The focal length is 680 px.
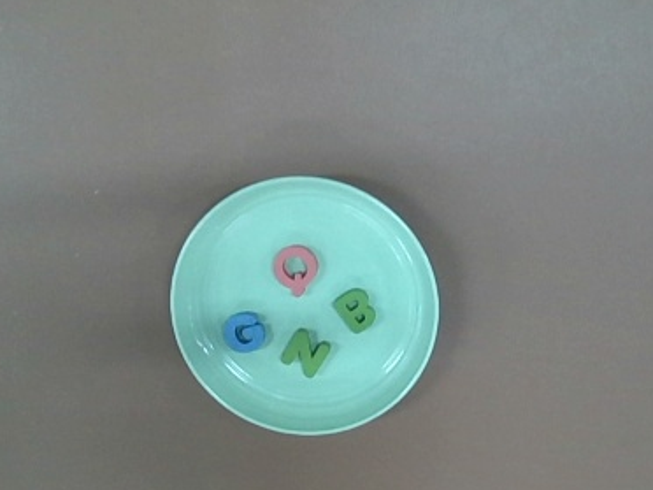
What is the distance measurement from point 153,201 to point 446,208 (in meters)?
0.219

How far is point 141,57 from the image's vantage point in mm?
505

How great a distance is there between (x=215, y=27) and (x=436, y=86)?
0.160m

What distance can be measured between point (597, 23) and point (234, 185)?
0.279 meters

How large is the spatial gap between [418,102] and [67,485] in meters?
0.433

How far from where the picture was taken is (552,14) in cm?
46.8

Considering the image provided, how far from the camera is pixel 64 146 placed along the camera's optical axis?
1.717 ft

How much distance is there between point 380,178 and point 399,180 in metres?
0.014

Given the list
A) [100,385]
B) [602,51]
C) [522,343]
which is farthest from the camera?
[100,385]

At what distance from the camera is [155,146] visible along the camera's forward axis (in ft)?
1.693

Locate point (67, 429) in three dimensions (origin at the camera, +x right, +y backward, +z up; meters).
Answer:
(-0.217, -0.571, -0.155)

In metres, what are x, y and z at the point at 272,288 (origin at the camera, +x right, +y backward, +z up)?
(-0.040, -0.524, -0.034)

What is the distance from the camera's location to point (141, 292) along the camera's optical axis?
539 millimetres

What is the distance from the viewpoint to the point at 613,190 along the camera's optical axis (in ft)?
1.590

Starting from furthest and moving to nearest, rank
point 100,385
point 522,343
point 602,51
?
1. point 100,385
2. point 522,343
3. point 602,51

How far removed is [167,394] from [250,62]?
267 millimetres

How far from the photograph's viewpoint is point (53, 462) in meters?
0.579

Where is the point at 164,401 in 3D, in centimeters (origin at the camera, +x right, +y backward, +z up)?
(-13.3, -55.6, -12.8)

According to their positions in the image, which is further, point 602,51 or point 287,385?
point 287,385

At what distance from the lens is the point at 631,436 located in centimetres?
51.8

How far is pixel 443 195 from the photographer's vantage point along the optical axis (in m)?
0.500

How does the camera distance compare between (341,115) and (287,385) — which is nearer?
(341,115)
